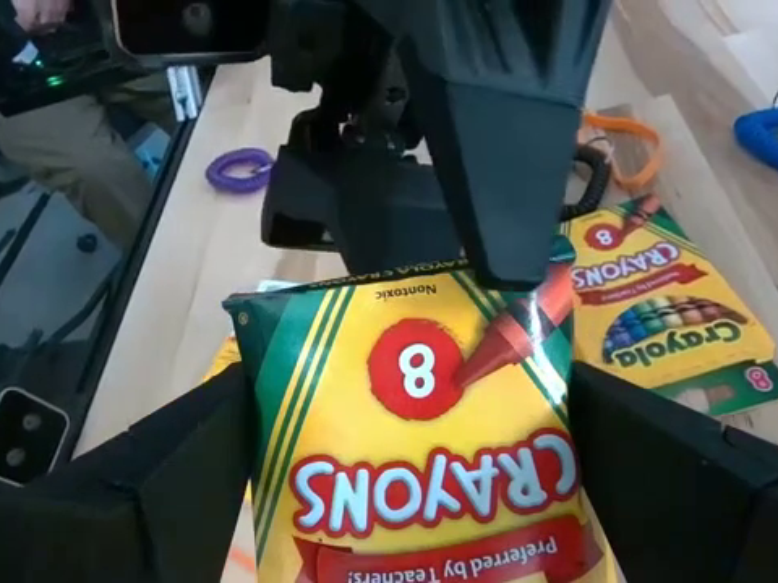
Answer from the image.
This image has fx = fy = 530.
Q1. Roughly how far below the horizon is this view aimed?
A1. 51 deg

